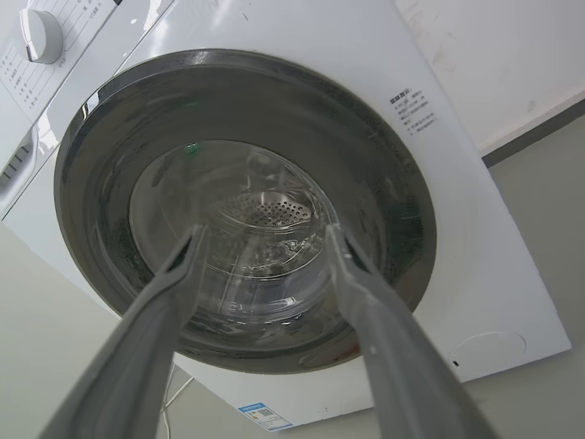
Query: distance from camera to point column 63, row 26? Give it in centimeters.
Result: 31.0 centimeters.
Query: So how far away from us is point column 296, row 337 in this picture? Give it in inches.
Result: 19.2 inches.
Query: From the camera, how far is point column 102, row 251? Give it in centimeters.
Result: 42.4 centimeters.
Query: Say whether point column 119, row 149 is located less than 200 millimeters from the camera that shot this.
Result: Nope.
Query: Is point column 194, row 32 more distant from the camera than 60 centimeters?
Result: Nope.
